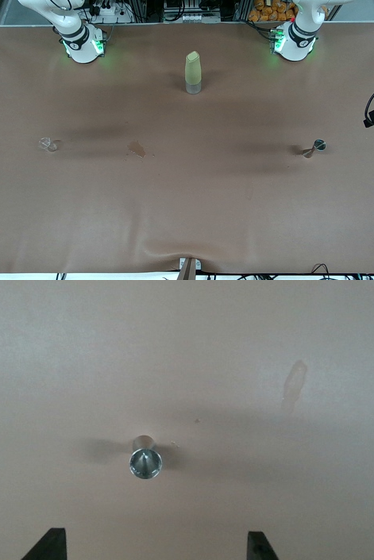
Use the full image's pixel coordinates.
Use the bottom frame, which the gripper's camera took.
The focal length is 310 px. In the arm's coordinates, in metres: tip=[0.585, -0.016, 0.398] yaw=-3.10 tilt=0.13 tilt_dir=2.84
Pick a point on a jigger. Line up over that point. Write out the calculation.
Jigger: at (143, 460)
Going straight down, the gripper lands at: (142, 434)
Offset right in the image ≈ 0.000 m
Offset up in the image ≈ -0.025 m
Image right, in the arm's axes = (cos(yaw), sin(yaw)) = (cos(-3.10), sin(-3.10)) = (-0.999, -0.042)
Image up, in the arm's axes = (-sin(yaw), cos(yaw)) = (0.042, -0.999)
Move = offset right * image right + offset up * image up = 0.000 * (-0.999, -0.042) + (-0.025) * (0.042, -0.999) = (-0.001, 0.025) m
Target = tip + move = (0.585, -0.016) + (-0.001, 0.025) = (0.584, 0.009) m
Length of the move = sqrt((-0.001)^2 + 0.025^2) = 0.025 m
Lined up to begin with (within 0.02 m)? 0.025 >= 0.02, so no
